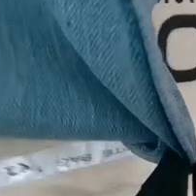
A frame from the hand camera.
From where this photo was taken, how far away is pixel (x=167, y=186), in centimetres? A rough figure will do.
7 centimetres.

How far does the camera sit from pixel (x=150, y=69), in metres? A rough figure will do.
0.12 metres.

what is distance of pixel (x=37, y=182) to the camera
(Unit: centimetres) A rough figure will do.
14 centimetres.

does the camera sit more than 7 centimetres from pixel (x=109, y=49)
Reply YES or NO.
YES.

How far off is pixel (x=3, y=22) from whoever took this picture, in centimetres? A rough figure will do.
12 centimetres.

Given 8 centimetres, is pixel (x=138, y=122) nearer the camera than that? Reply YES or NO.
NO.

